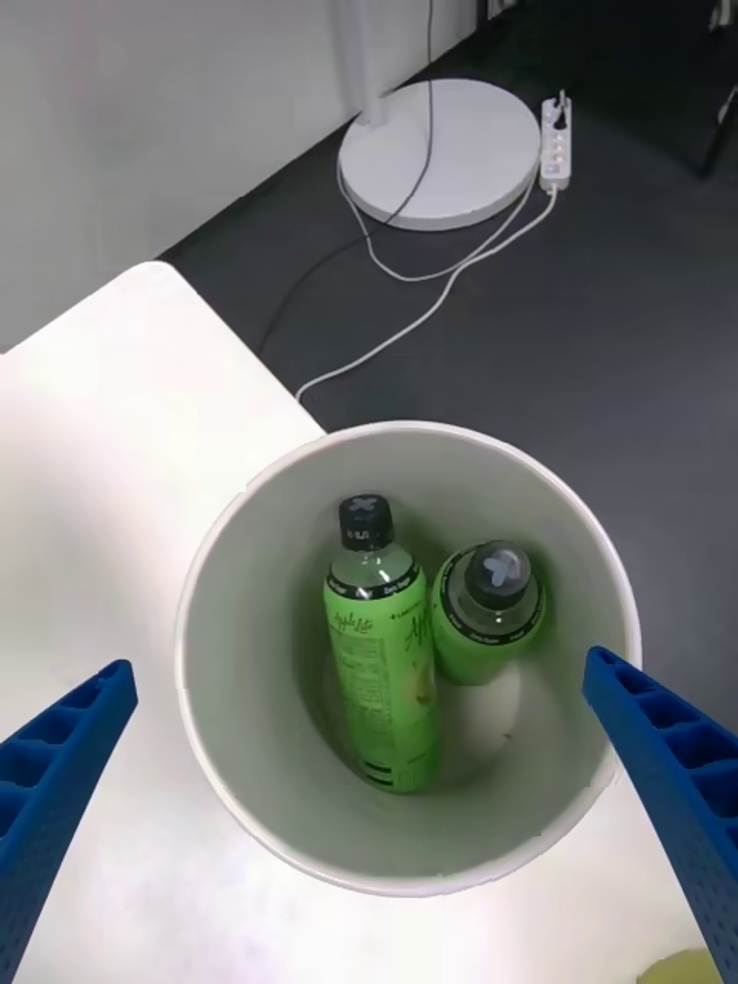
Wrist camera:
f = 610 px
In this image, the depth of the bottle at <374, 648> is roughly 0.356 metres.
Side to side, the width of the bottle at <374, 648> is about 0.061 metres.
